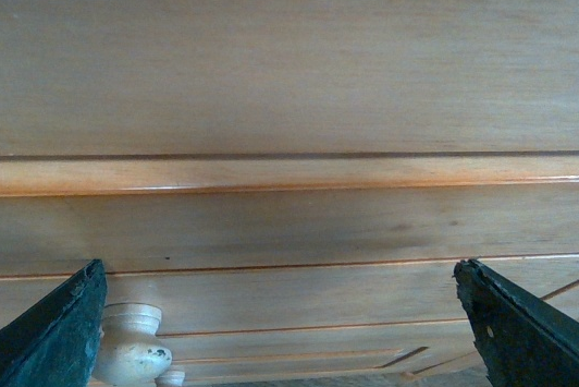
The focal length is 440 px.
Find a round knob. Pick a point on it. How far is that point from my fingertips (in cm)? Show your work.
Where the fingertips would meet: pixel (274, 267), depth ≈ 10.0 cm
Round knob: pixel (132, 355), depth ≈ 11.4 cm
Ahead = object depth - fingertip depth = 11.4 - 10.0 = 1.4 cm
Right of the fingertips ≈ -3.6 cm
Down from the fingertips ≈ 2.7 cm
Distance = √(ahead² + right² + down²) = √(1.4² + (-3.6)² + 2.7²) = 4.7 cm
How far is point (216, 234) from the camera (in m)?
0.087
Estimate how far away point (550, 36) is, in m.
0.056
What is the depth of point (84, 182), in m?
0.072
